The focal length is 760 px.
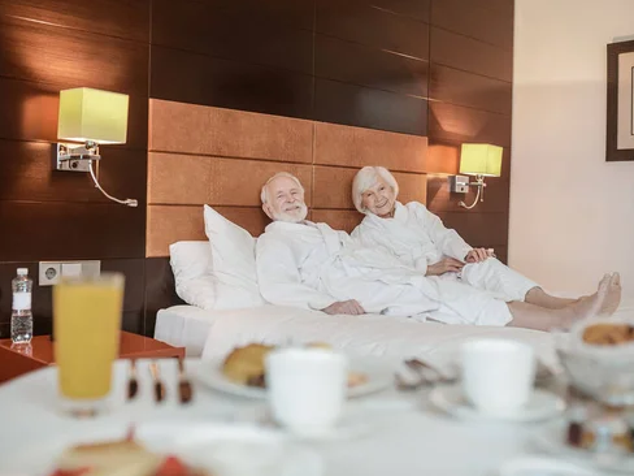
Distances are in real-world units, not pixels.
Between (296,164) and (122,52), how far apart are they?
1085mm

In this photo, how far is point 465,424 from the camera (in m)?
0.93

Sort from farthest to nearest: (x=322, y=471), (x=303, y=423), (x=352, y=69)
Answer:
1. (x=352, y=69)
2. (x=303, y=423)
3. (x=322, y=471)

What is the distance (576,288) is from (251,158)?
2.60m

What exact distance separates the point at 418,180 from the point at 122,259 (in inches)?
82.8

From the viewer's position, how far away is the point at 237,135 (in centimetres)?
366

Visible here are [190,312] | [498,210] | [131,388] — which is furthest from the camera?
[498,210]

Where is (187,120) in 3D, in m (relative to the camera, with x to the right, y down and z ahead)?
(-0.59, -0.53, 3.46)

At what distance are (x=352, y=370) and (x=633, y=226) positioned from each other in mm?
4159

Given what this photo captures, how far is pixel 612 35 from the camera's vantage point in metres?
4.92

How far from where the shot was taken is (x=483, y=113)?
17.2ft

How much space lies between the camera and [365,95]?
4379mm

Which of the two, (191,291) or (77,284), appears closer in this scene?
(77,284)

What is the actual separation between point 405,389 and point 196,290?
90.7 inches

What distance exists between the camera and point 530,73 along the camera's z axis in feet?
17.6

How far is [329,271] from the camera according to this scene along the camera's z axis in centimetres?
343

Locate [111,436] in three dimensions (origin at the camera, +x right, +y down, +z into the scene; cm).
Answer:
(-23, 22, 85)

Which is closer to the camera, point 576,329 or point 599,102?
point 576,329

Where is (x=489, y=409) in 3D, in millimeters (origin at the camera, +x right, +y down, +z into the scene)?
(213, 211, 941)

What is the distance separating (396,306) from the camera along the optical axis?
3.18 m

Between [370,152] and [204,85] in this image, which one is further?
[370,152]

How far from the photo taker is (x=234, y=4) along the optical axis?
369cm

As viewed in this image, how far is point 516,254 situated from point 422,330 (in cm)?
296
